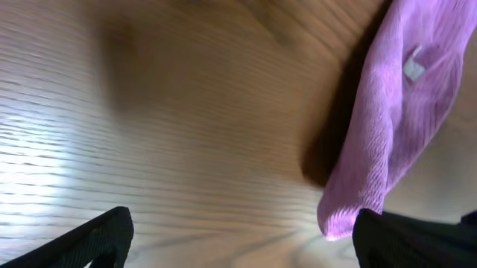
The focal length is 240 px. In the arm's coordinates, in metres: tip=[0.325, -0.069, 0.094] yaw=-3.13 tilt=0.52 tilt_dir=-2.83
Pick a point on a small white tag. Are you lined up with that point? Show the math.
Small white tag: pixel (414, 69)
Where the gripper would land: (173, 141)
Gap right in the image ≈ 0.278 m
Gap up in the image ≈ 0.050 m
Image right, in the arm's axes = (cos(yaw), sin(yaw)) = (cos(-3.13), sin(-3.13)) = (-1.000, -0.012)
Image up, in the arm's axes = (-sin(yaw), cos(yaw)) = (0.012, -1.000)
Move = gap right × image right + gap up × image up = 0.278 × (-1.000, -0.012) + 0.050 × (0.012, -1.000) = (-0.277, -0.053) m
Goal = tip + move = (0.325, -0.069) + (-0.277, -0.053) = (0.048, -0.122) m
Distance to move = √((-0.277)² + (-0.053)²) = 0.282 m
Lined up (within 0.02 m)? 0.282 ≥ 0.02, so no
